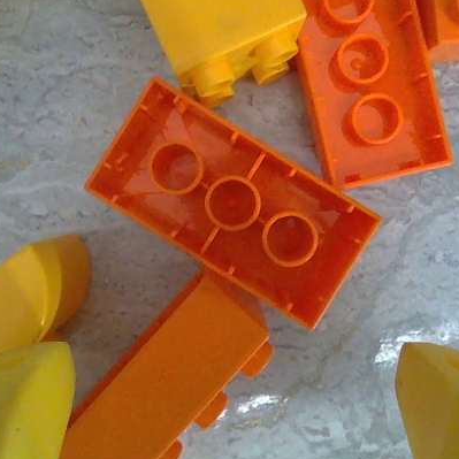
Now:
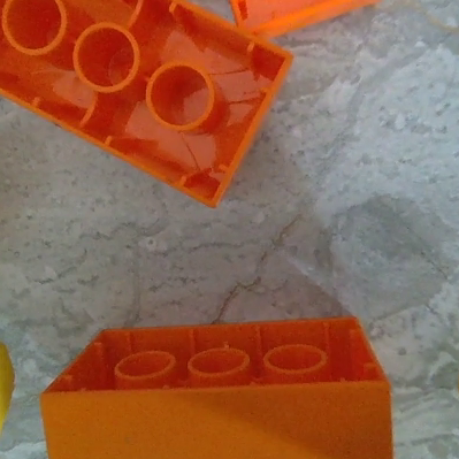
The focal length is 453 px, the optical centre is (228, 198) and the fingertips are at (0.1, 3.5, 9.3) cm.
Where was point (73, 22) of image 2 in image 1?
[207, 172]
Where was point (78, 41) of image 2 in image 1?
[211, 188]
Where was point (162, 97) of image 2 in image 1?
[274, 237]
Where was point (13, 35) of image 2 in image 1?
[157, 176]
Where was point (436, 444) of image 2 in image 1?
out of view
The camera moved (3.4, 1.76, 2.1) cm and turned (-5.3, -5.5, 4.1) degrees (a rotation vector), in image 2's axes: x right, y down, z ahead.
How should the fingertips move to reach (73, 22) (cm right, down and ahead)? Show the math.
Match in image 1: (207, 172)
Lens distortion: small
With the camera's turn undone = (207, 172) rotated by (5.3, 5.5, -4.1) degrees = (247, 130)
Shift in x = 247 - 73 = 174 px
Pixels from centre = 247 - 228 = 19 px
Depth = (focal length * move right - pixels from centre * move ahead) / shift = (453 * 3.4 - 19 * 2.1) / 174 = (1540.2 - 39.9) / 174 = 1500.3 / 174 = 8.6 cm
Right of the camera = (x - centre x) * depth / focal length = (73 - 228) * 8.6 / 453 = -2.9 cm
Down from the camera = (y - centre y) * depth / focal length = (22 - 198) * 8.6 / 453 = -3.3 cm
Offset = (right, down, depth) - fingertips = (-2.9, -3.3, 8.6) - (0.1, 3.5, 9.3) = (-3.0, -6.8, -0.7) cm
If I closed now, would that point be between the fingertips? no
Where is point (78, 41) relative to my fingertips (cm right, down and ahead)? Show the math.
Match in image 1: (211, 188)
Lens distortion: small
With the camera's turn undone = (211, 188) rotated by (5.3, 5.5, -4.1) degrees = (252, 146)
Shift in x = 252 - 78 = 174 px
Pixels from centre = 252 - 228 = 24 px
Depth = (focal length * move right - pixels from centre * move ahead) / shift = (453 * 3.4 - 24 * 2.1) / 174 = (1540.2 - 50.4) / 174 = 1489.8 / 174 = 8.6 cm
Right of the camera = (x - centre x) * depth / focal length = (78 - 228) * 8.6 / 453 = -2.8 cm
Down from the camera = (y - centre y) * depth / focal length = (41 - 198) * 8.6 / 453 = -3.0 cm
Offset = (right, down, depth) - fingertips = (-2.8, -3.0, 8.6) - (0.1, 3.5, 9.3) = (-2.9, -6.5, -0.7) cm
If I closed now, would that point be between the fingertips? no
